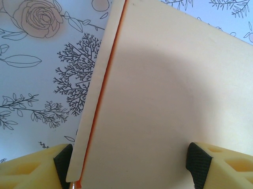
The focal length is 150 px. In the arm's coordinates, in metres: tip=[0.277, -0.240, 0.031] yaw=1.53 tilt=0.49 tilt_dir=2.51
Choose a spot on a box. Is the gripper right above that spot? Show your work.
Box: at (166, 98)
Spot straight below the gripper: (130, 150)
Offset right in the picture ≈ 0.016 m
Offset up in the picture ≈ 0.033 m
Picture right, in the arm's axes = (cos(yaw), sin(yaw)) = (cos(1.53), sin(1.53)) = (0.041, 0.999)
Picture up, in the arm's axes = (-sin(yaw), cos(yaw)) = (-0.999, 0.041)
Move = offset right · picture right + offset up · picture up = 0.016 · (0.041, 0.999) + 0.033 · (-0.999, 0.041) = (-0.032, 0.017) m
New position = tip + move = (0.277, -0.240) + (-0.032, 0.017) = (0.245, -0.223) m
Length of the move = √((-0.032)² + 0.017²) = 0.036 m
Lined up (within 0.02 m)? 0.036 ≥ 0.02, so no
